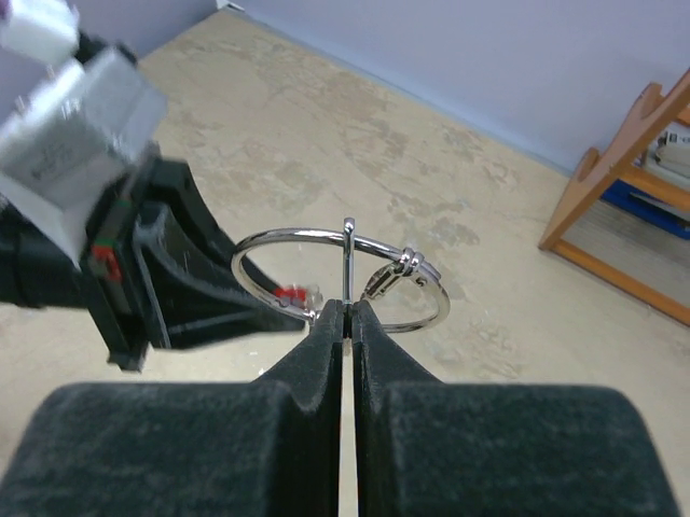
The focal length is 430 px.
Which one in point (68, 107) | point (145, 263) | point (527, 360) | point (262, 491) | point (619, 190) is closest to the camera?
point (262, 491)

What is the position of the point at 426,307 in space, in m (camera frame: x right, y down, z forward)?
(0.086, 0.050, 0.489)

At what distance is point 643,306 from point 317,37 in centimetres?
64.6

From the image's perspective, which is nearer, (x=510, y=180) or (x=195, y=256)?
(x=195, y=256)

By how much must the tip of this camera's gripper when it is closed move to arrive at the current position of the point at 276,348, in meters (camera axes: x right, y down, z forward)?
(-0.080, 0.074, 0.304)

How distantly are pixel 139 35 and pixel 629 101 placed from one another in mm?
743

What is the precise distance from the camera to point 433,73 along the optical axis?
658 millimetres

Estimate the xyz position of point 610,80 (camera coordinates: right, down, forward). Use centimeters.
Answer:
(32.6, -23.2, 52.8)

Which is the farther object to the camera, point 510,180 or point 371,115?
point 371,115

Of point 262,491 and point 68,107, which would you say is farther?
point 68,107

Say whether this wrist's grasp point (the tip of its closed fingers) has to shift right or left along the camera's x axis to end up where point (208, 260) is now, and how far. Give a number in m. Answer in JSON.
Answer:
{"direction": "left", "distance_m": 0.071}

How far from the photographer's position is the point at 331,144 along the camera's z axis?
608 mm

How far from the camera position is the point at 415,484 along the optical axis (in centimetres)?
3.0

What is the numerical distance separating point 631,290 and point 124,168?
557mm

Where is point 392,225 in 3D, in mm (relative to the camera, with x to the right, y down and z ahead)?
(52, -49, 545)

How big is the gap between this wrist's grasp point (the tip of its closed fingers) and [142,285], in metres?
0.10

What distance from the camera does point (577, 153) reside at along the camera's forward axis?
0.62 meters

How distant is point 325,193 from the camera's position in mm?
563

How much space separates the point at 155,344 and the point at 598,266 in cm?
50.0

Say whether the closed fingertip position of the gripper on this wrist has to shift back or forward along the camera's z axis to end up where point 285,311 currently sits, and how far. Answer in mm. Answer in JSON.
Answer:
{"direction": "forward", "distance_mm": 97}

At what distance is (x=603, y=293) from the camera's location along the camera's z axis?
51.7 centimetres

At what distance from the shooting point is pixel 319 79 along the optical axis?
2.230 ft

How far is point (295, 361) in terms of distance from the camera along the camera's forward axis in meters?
0.09

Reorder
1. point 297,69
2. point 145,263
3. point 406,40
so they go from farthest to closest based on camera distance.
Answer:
1. point 297,69
2. point 406,40
3. point 145,263

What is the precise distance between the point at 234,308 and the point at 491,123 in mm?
560

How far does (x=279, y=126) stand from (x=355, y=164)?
13.0 cm

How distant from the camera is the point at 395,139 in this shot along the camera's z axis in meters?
0.62
